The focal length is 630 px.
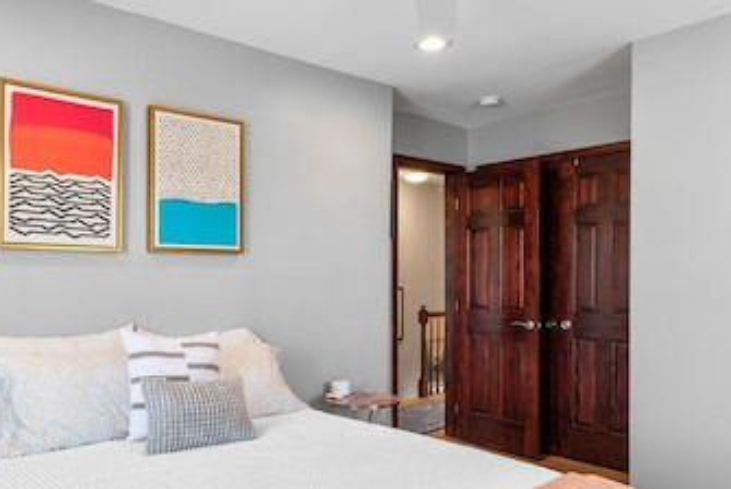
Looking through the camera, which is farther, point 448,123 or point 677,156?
point 448,123

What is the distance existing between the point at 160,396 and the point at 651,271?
104 inches

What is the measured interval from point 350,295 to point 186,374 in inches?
62.8

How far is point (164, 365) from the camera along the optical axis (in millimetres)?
2440

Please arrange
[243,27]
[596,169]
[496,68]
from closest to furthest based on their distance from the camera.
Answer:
[243,27] < [496,68] < [596,169]

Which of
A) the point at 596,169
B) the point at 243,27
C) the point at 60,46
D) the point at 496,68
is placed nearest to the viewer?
the point at 60,46

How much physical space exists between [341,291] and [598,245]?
1.98 m

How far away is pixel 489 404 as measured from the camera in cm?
520

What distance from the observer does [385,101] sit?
426 centimetres

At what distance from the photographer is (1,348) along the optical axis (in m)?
2.33

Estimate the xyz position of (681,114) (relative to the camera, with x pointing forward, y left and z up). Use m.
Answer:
(3.50, -1.57, 0.64)

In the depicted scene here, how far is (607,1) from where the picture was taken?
3149 millimetres

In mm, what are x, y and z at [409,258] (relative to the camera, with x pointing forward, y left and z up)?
(7640, -478, -190)

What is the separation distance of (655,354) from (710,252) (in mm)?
587

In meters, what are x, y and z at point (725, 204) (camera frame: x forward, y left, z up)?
(3.34, -1.71, 0.18)

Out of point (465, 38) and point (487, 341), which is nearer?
point (465, 38)

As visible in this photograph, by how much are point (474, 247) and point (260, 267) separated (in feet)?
7.90

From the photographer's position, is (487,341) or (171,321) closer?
(171,321)

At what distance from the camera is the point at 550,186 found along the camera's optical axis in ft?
16.5

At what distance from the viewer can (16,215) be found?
2527mm

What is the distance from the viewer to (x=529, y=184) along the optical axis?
16.5 ft

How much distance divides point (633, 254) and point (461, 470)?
204cm

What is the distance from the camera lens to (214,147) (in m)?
3.25
